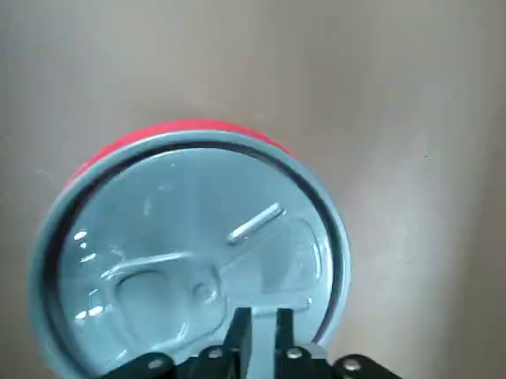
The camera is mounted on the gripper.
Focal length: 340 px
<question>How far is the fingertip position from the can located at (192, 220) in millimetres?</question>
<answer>roughly 63 millimeters</answer>
